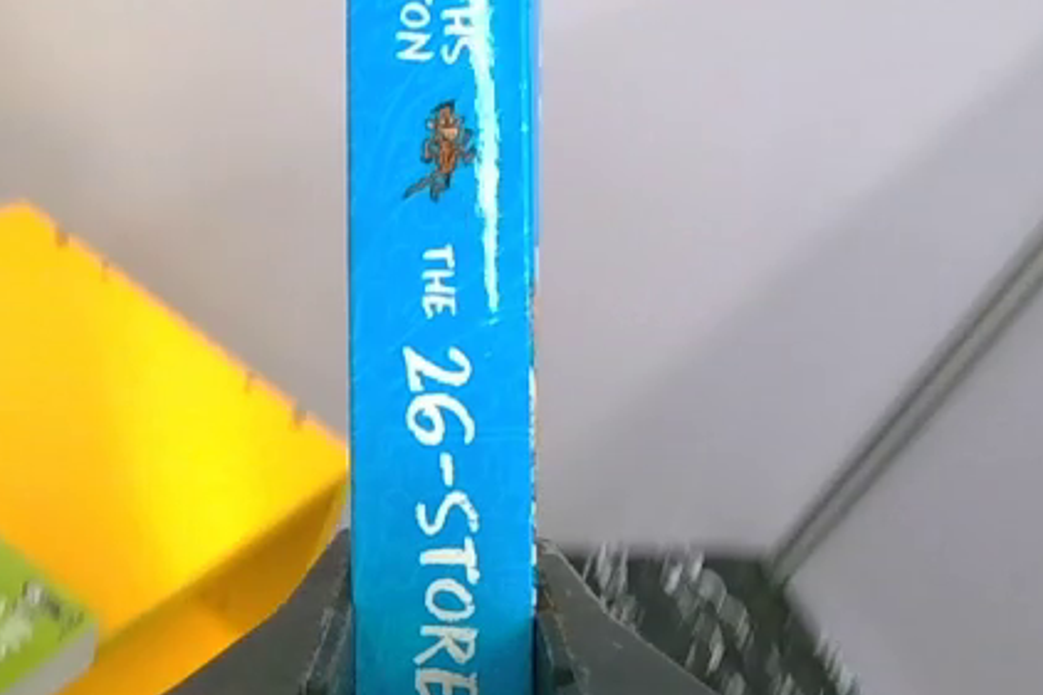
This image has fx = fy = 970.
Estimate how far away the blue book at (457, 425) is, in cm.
10.8
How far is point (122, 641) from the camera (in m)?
0.351
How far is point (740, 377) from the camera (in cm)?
89.3
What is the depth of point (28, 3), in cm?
48.9
